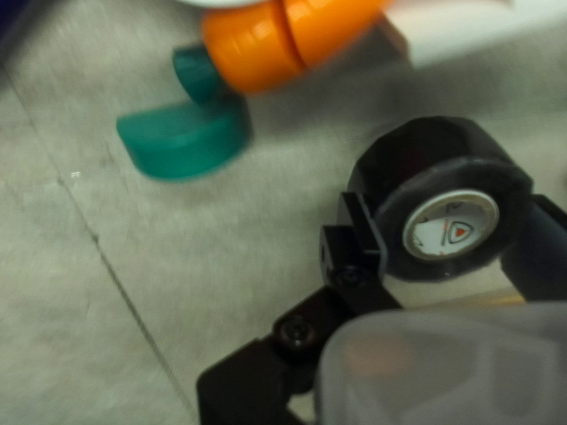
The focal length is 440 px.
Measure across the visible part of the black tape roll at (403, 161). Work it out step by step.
Actual span ~ 5.7 cm
Edge pixels: (411, 120), (478, 267)
Span in pixels = sqrt((478 - 411)**2 + (267 - 120)**2) = 162 px
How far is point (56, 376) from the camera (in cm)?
31.0
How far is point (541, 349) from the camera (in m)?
0.07
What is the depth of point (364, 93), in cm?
18.0
